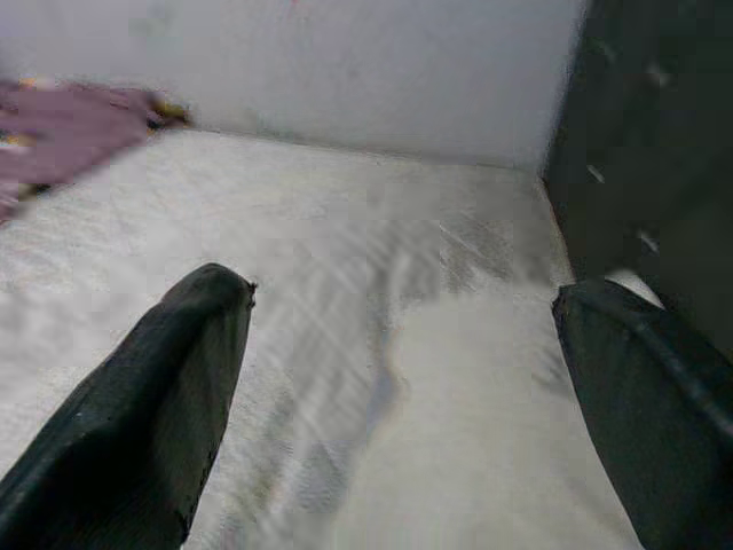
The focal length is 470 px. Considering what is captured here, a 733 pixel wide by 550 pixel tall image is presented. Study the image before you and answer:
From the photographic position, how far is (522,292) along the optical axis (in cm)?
55.2

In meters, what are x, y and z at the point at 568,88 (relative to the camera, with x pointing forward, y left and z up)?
(1.078, -0.470, 0.421)

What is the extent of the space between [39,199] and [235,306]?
1.132 m

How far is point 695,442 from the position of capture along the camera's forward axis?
0.205 ft

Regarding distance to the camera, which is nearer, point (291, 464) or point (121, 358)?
point (121, 358)

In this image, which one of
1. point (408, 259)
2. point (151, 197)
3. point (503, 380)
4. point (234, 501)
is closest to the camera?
point (503, 380)

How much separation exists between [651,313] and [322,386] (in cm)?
56.0

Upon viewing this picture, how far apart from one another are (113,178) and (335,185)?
51.9 centimetres

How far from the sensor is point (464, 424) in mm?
375

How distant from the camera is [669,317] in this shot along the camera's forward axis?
0.250 ft

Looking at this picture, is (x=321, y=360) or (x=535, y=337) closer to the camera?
(x=535, y=337)

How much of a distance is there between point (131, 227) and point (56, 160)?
385mm

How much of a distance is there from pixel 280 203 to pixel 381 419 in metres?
0.697

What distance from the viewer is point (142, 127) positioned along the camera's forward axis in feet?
4.363

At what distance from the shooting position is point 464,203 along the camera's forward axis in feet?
3.532

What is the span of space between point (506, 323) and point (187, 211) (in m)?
0.740

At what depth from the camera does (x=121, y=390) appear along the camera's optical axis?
5.9 cm

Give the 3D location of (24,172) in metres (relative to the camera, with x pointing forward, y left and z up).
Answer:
(1.053, 0.757, 0.222)

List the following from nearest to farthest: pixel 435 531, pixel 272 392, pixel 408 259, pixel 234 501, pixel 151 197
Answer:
pixel 435 531 → pixel 234 501 → pixel 272 392 → pixel 408 259 → pixel 151 197

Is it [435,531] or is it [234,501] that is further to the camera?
[234,501]

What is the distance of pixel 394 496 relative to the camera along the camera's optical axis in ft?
1.138

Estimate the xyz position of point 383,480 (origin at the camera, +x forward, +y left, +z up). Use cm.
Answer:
(36.6, -1.5, -16.3)

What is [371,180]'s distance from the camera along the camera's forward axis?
1.163 meters
